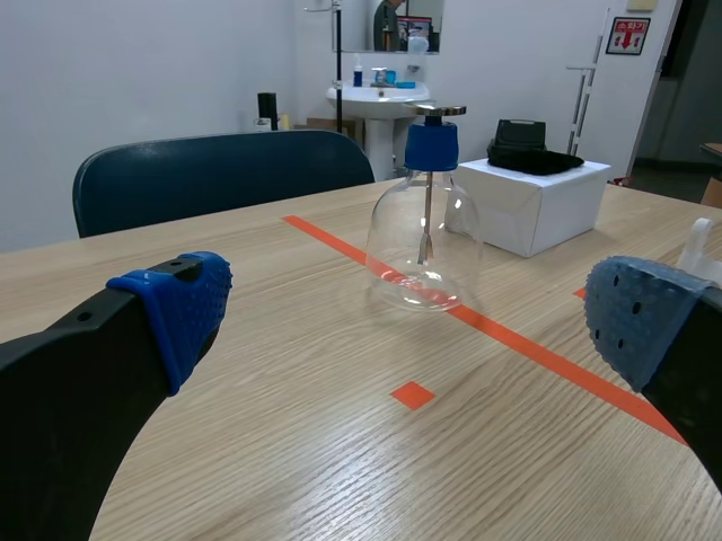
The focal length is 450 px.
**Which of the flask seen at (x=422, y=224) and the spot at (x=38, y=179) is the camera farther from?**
The spot at (x=38, y=179)

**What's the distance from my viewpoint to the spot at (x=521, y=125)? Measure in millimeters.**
2340 millimeters

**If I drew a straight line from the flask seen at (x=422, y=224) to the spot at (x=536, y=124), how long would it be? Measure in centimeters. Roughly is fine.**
234 centimeters

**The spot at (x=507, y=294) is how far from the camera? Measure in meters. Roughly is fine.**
0.39 meters

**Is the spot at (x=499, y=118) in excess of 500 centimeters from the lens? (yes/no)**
No

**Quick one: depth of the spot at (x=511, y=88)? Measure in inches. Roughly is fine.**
98 inches

